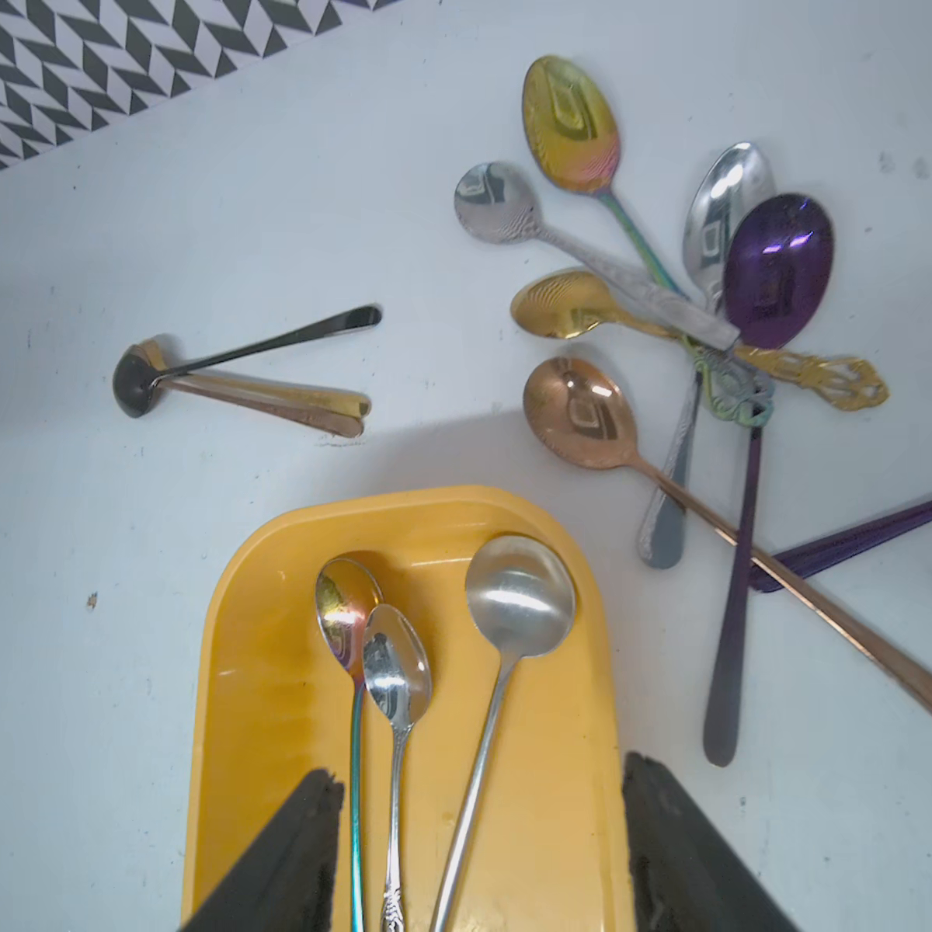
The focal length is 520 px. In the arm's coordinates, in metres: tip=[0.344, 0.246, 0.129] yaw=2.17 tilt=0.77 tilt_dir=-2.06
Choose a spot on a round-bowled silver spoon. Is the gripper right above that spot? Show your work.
Round-bowled silver spoon: pixel (521, 596)
Going straight down, the gripper lands at: (586, 682)
Offset right in the picture ≈ -0.017 m
Offset up in the picture ≈ 0.032 m
Picture right, in the arm's axes = (cos(yaw), sin(yaw)) = (cos(2.17), sin(2.17)) = (-0.564, 0.826)
Picture up, in the arm's axes = (-sin(yaw), cos(yaw)) = (-0.826, -0.564)
Move = offset right × picture right + offset up × picture up = -0.017 × (-0.564, 0.826) + 0.032 × (-0.826, -0.564) = (-0.017, -0.032) m
Goal = tip + move = (0.344, 0.246) + (-0.017, -0.032) = (0.327, 0.214) m
Distance to move = √((-0.017)² + (-0.032)²) = 0.036 m
Lined up (within 0.02 m)? 0.036 ≥ 0.02, so no
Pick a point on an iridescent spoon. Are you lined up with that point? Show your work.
Iridescent spoon: pixel (346, 599)
Going straight down, the gripper lands at: (586, 682)
Offset right in the picture ≈ -0.098 m
Offset up in the picture ≈ 0.029 m
Picture right, in the arm's axes = (cos(yaw), sin(yaw)) = (cos(2.17), sin(2.17)) = (-0.564, 0.826)
Picture up, in the arm's axes = (-sin(yaw), cos(yaw)) = (-0.826, -0.564)
Move = offset right × picture right + offset up × picture up = -0.098 × (-0.564, 0.826) + 0.029 × (-0.826, -0.564) = (0.031, -0.097) m
Goal = tip + move = (0.344, 0.246) + (0.031, -0.097) = (0.375, 0.149) m
Distance to move = √(0.031² + (-0.097)²) = 0.102 m
Lined up (within 0.02 m)? 0.102 ≥ 0.02, so no
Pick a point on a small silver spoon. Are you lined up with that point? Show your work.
Small silver spoon: pixel (397, 669)
Going straight down, the gripper lands at: (586, 682)
Offset right in the picture ≈ -0.076 m
Offset up in the picture ≈ 0.002 m
Picture right, in the arm's axes = (cos(yaw), sin(yaw)) = (cos(2.17), sin(2.17)) = (-0.564, 0.826)
Picture up, in the arm's axes = (-sin(yaw), cos(yaw)) = (-0.826, -0.564)
Move = offset right × picture right + offset up × picture up = -0.076 × (-0.564, 0.826) + 0.002 × (-0.826, -0.564) = (0.041, -0.064) m
Goal = tip + move = (0.344, 0.246) + (0.041, -0.064) = (0.385, 0.182) m
Distance to move = √(0.041² + (-0.064)²) = 0.076 m
Lined up (within 0.02 m)? 0.076 ≥ 0.02, so no
